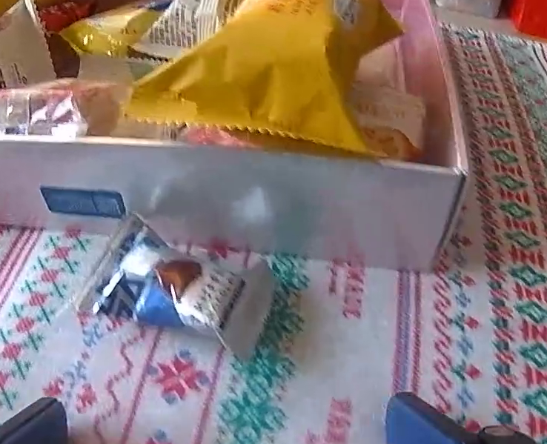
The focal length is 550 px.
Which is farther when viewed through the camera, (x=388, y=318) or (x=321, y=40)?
(x=388, y=318)

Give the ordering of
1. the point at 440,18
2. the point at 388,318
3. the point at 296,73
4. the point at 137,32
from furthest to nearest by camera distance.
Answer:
the point at 440,18 > the point at 137,32 > the point at 388,318 > the point at 296,73

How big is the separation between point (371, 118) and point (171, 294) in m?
0.099

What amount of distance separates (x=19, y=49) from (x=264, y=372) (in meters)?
0.169

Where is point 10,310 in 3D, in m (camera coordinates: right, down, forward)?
(-0.092, 0.030, 0.176)

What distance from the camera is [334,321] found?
0.176 metres

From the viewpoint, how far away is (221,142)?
16.9 centimetres

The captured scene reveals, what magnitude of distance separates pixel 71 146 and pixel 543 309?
0.173 m

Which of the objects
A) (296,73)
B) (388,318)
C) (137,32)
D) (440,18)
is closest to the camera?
(296,73)

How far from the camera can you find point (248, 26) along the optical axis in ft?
0.519

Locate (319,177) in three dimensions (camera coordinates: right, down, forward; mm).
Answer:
(14, -14, 167)

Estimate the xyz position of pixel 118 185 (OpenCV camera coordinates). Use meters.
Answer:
(-0.052, -0.013, 0.179)

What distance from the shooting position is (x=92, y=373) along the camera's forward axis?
159mm

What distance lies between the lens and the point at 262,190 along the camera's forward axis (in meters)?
0.174

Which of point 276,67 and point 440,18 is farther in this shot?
point 440,18

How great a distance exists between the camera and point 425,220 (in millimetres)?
173

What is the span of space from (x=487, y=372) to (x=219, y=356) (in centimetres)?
8.6

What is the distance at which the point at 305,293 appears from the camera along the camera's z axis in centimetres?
18.4

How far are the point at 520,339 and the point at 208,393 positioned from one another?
106 mm

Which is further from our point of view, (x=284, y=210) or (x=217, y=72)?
(x=284, y=210)

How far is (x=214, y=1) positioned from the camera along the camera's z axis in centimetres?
22.7

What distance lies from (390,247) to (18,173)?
5.22 inches

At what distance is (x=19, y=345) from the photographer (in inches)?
6.51
